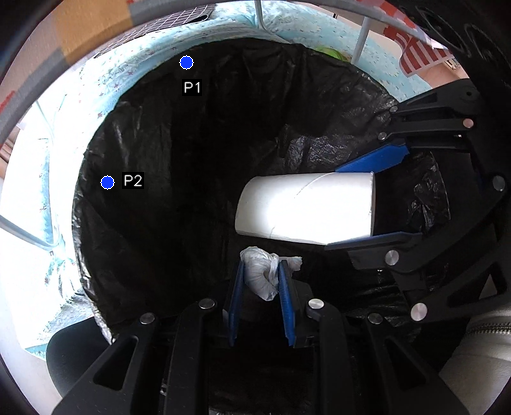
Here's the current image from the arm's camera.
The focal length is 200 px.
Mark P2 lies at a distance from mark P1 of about 3 in.
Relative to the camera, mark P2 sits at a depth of 3 in.
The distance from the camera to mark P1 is 3 in.
